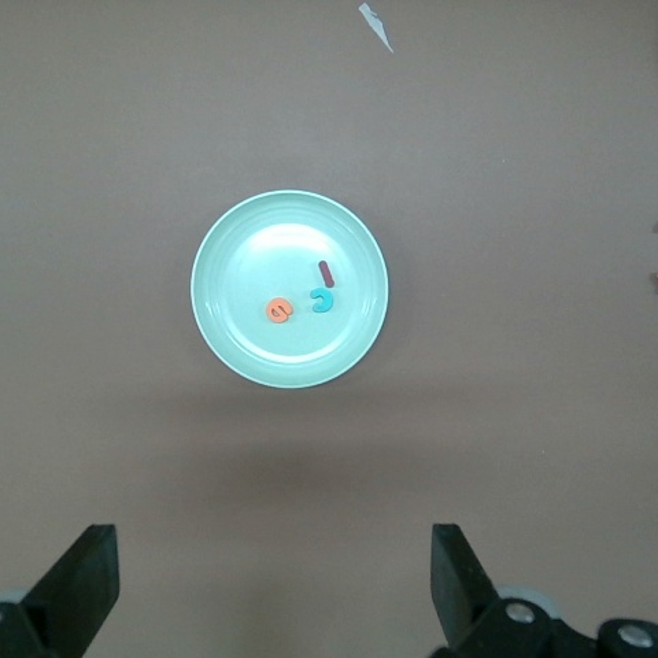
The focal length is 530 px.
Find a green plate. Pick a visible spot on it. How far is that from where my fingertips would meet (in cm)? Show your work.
Where the fingertips would meet: pixel (276, 535), depth: about 16.4 cm
Green plate: pixel (236, 336), depth: about 54.6 cm
Forward = object depth - fingertip depth = 54.6 - 16.4 = 38.2 cm
Right of the fingertips: about -6.5 cm
Down from the fingertips: about -6.1 cm
Total distance = sqrt(forward^2 + right^2 + down^2) = sqrt(38.2^2 + (-6.5)^2 + (-6.1)^2) = 39.2 cm
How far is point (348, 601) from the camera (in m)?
0.59
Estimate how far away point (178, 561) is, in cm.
58.8
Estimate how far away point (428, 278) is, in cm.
55.0
